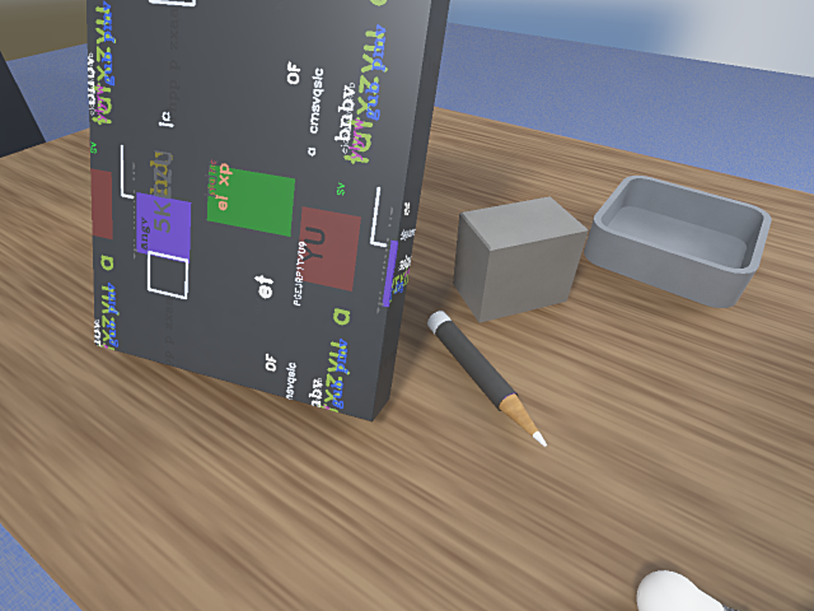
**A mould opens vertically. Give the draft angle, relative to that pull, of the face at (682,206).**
0 degrees

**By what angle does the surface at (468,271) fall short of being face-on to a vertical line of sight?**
90 degrees

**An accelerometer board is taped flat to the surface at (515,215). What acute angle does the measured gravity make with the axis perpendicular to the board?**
0 degrees

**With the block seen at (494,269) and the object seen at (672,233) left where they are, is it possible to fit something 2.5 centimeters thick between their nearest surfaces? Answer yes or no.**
yes

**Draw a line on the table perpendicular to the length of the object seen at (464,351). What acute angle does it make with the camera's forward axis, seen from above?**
61 degrees

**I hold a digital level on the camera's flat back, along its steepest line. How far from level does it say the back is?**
48 degrees

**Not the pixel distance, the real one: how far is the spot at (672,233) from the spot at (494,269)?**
18.7 centimeters

